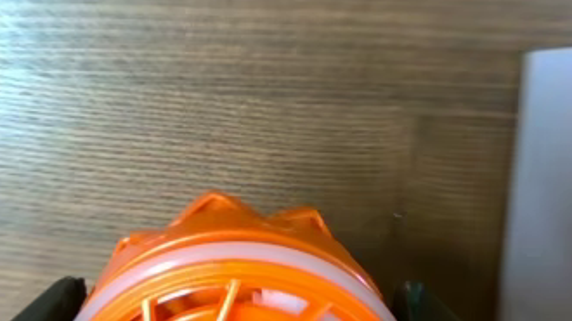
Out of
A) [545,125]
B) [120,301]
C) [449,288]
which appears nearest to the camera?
[120,301]

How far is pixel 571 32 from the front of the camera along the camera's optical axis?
188 millimetres

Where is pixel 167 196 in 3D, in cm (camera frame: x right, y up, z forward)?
(-3.9, -1.2, 18.1)

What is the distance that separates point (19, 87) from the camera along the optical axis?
172mm

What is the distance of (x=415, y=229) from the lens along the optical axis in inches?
7.52

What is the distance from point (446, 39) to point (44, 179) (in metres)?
0.138

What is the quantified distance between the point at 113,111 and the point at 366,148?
82 mm

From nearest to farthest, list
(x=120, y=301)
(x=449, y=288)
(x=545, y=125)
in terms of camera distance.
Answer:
(x=120, y=301)
(x=545, y=125)
(x=449, y=288)

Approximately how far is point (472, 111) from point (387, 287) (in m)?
0.064

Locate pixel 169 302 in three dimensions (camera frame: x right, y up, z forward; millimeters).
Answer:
(-16, -19, 75)

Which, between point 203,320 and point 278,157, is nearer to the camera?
point 203,320

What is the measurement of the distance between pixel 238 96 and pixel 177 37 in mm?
27

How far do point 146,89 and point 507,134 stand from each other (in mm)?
119

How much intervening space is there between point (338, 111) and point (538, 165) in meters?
0.062

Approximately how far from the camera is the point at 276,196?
185mm

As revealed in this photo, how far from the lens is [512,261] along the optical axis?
190 millimetres

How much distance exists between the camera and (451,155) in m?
0.189

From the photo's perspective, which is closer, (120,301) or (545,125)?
(120,301)

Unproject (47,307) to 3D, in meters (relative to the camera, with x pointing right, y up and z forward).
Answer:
(-0.034, -0.021, 0.080)

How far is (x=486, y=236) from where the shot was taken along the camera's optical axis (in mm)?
194

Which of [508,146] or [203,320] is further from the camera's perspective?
[508,146]

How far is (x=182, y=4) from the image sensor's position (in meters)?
0.174

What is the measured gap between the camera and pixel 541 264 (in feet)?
0.569
